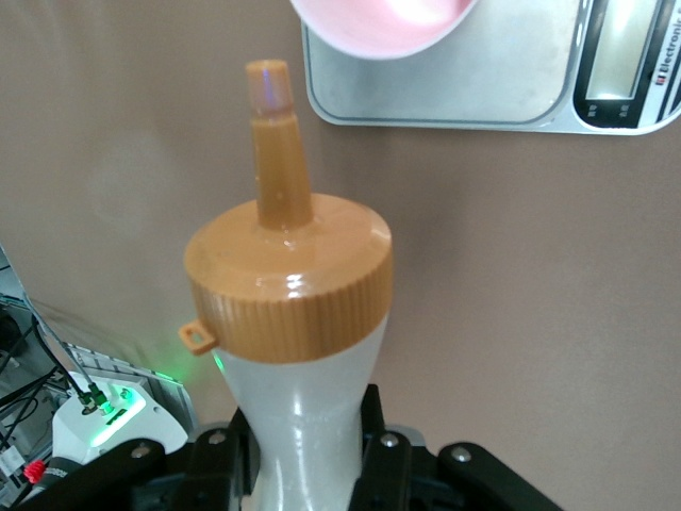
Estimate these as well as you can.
How far back from the lens is point [43, 329], in centimetres? -> It's roughly 62.6 cm from the lens.
Check whether the camera can see a scale. Write 1 for yes and 0 for no. -> 1
Point to a sauce bottle. -> [288, 289]
